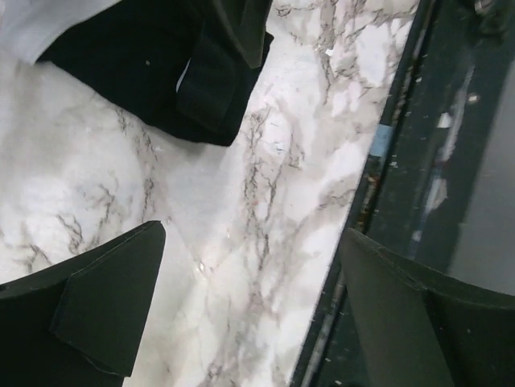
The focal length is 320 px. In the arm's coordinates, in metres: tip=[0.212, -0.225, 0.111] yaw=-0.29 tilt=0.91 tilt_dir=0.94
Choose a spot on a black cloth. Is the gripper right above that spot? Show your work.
Black cloth: at (131, 52)
Spot straight below the gripper: (200, 218)
Gap right in the image ~ -0.048 m
Gap up in the image ~ 0.109 m
Image right, in the arm's axes = (cos(yaw), sin(yaw)) = (cos(-0.29), sin(-0.29)) = (0.958, -0.286)
Image up, in the arm's axes = (-sin(yaw), cos(yaw)) = (0.286, 0.958)
Move = gap right * image right + gap up * image up = -0.048 * (0.958, -0.286) + 0.109 * (0.286, 0.958) = (-0.015, 0.118) m
Target = tip + move = (0.212, -0.225) + (-0.015, 0.118) = (0.197, -0.107) m
Length of the move = sqrt((-0.015)**2 + 0.118**2) = 0.119 m
Lined up (within 0.02 m)? 0.119 >= 0.02, so no
